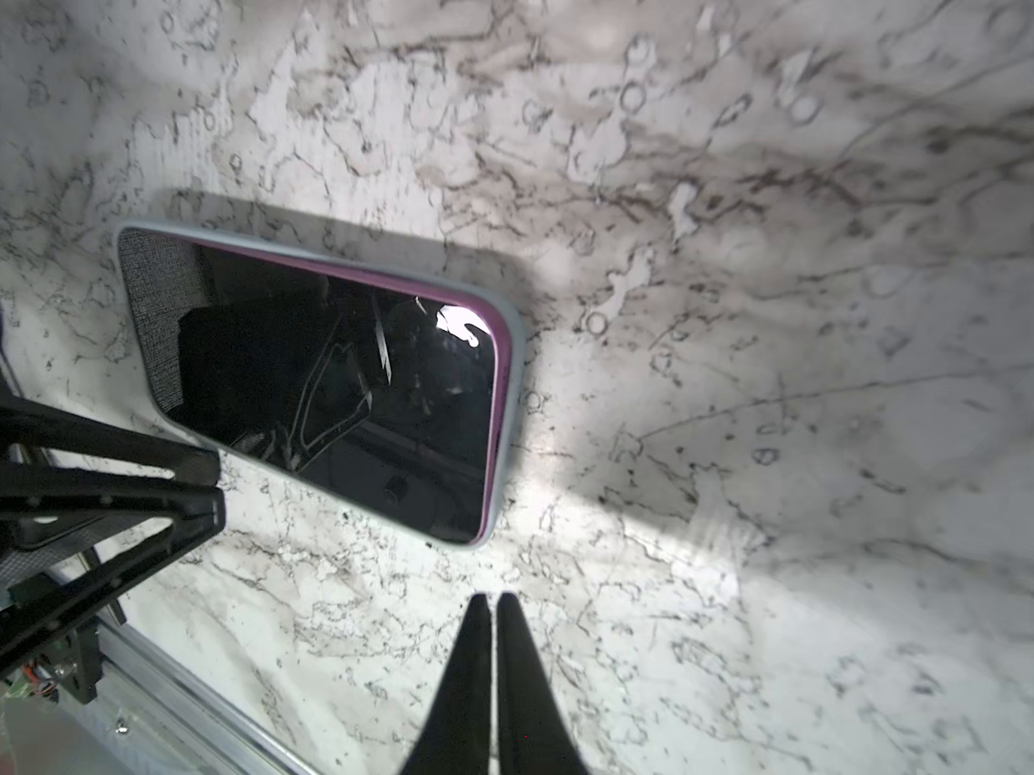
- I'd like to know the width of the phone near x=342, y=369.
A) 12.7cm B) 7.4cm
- B
